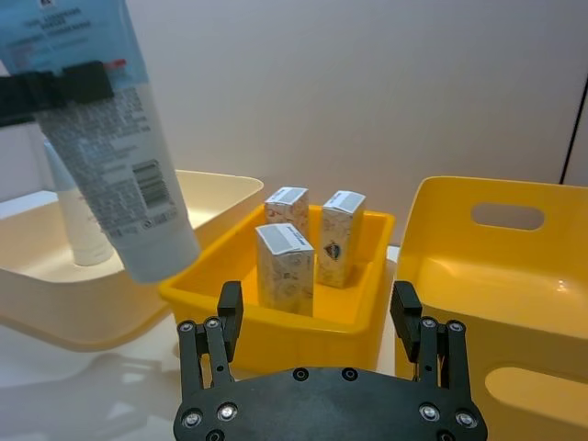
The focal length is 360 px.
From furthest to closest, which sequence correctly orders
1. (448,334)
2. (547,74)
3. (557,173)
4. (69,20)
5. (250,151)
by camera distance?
(250,151)
(557,173)
(547,74)
(69,20)
(448,334)

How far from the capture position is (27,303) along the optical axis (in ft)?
1.11

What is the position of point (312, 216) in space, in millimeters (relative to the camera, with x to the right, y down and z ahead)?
(23, -6, 484)

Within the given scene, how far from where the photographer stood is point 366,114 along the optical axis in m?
0.48

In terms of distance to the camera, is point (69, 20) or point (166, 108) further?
point (166, 108)

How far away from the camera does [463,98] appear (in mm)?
432

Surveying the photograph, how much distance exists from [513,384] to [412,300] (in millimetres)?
228

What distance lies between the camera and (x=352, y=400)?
11.1cm

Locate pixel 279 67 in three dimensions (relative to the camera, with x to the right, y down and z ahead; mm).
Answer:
(-22, -217, 509)

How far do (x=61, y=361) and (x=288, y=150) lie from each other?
1.264 feet

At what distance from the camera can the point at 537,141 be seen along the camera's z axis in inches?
16.45

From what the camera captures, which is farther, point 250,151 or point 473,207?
point 250,151

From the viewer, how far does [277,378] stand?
0.12 m

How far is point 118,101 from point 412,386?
0.19 metres

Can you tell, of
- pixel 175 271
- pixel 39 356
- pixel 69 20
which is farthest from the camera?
pixel 39 356

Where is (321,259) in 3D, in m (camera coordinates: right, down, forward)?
(0.029, 0.045, 0.417)

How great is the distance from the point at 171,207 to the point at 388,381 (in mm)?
157

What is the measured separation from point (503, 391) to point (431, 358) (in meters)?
0.23

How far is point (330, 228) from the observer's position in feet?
1.30

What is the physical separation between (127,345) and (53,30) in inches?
10.86

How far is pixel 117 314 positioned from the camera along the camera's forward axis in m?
0.33

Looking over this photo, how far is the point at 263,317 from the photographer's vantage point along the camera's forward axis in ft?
0.88

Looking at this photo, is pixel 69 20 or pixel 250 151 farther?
pixel 250 151
